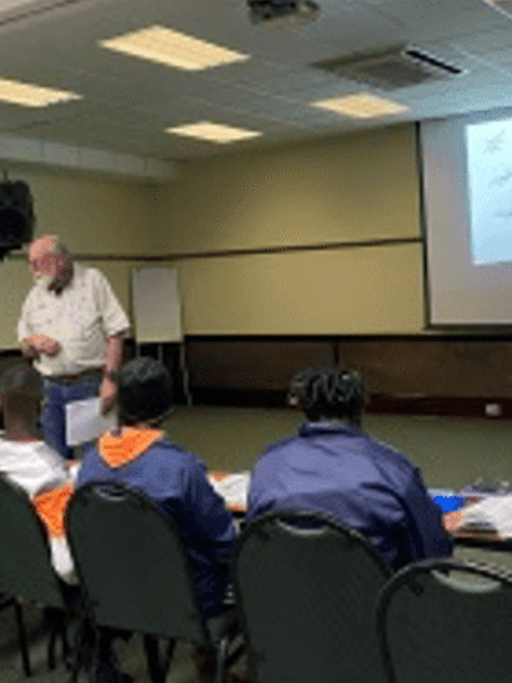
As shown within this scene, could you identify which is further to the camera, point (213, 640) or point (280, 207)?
point (280, 207)

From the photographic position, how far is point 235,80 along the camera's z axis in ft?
21.3

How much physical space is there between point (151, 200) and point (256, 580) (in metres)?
8.90

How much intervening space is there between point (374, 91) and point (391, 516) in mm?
5524

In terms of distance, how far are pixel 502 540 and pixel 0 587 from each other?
147cm

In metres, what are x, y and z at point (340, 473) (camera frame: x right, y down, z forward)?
(0.19, 0.30, 2.17)

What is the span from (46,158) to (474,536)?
7.00m

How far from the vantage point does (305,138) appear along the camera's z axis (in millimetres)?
9110

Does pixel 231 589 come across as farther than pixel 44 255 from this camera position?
No

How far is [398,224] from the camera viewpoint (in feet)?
29.8

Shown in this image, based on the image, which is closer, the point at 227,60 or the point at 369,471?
the point at 369,471

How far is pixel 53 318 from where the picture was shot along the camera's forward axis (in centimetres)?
451

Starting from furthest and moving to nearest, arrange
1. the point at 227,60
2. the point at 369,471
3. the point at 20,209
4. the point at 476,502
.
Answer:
the point at 20,209 → the point at 227,60 → the point at 476,502 → the point at 369,471

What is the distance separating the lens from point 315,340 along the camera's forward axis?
9.68 metres

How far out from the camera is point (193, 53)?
18.8 feet

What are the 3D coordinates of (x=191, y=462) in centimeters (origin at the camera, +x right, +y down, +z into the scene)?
(-17, 32, 248)

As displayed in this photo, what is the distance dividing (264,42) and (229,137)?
3.19 m

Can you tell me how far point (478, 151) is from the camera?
3.50m

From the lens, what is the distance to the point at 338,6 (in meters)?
4.93

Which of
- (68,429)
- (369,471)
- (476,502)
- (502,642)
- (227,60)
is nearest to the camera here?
(502,642)

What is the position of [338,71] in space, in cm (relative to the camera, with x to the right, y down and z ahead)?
(58, -190, 627)

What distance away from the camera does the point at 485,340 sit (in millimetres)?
8677

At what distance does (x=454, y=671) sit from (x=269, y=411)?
7888 mm
